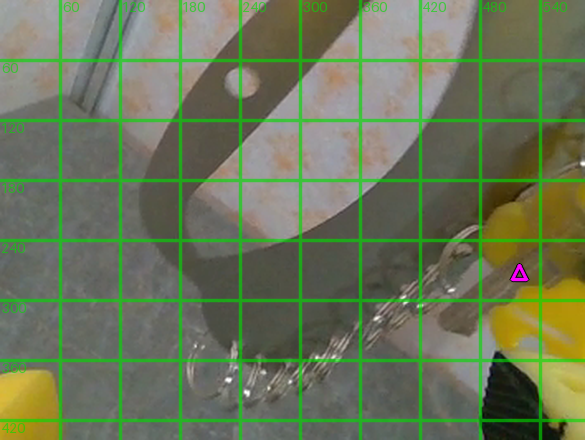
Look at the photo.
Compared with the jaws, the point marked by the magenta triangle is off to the right.
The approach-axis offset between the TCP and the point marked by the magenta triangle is 1.9 inches.
